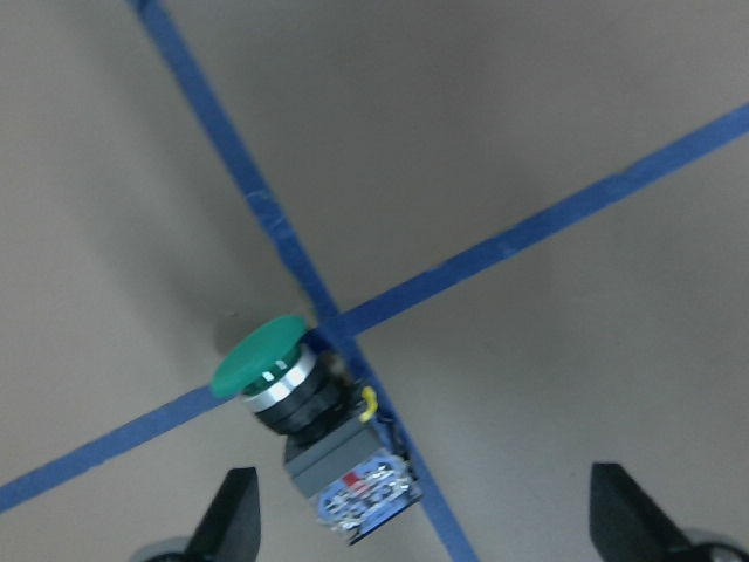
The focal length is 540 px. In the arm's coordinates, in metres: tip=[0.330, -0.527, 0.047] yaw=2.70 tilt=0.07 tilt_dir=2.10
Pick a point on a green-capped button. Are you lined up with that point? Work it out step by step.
Green-capped button: pixel (269, 351)
Going straight down, the gripper lands at: (403, 409)
Offset right in the picture ~ -0.045 m
Offset up in the picture ~ 0.034 m
Picture right, in the arm's axes = (cos(yaw), sin(yaw)) = (cos(2.70), sin(2.70)) = (-0.904, 0.427)
Picture up, in the arm's axes = (-sin(yaw), cos(yaw)) = (-0.427, -0.904)
Move = offset right * picture right + offset up * picture up = -0.045 * (-0.904, 0.427) + 0.034 * (-0.427, -0.904) = (0.026, -0.050) m
Target = tip + move = (0.330, -0.527) + (0.026, -0.050) = (0.356, -0.577) m
Length of the move = sqrt(0.026**2 + (-0.050)**2) = 0.056 m
Lined up (within 0.02 m)? 0.056 >= 0.02, so no
